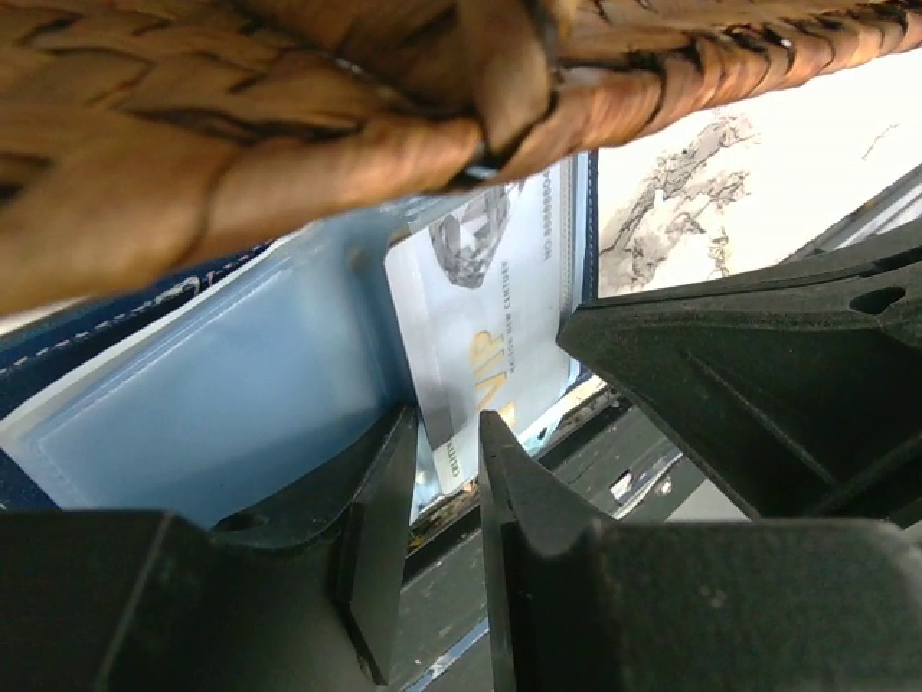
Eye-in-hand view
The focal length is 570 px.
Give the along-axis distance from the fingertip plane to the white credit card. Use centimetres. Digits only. 1.9
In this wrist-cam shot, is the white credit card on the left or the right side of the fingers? right
